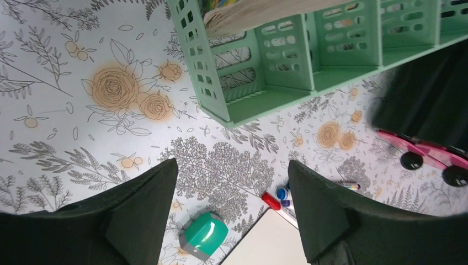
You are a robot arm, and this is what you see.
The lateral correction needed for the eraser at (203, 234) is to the left.
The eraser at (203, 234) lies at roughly 28.4 cm from the camera.
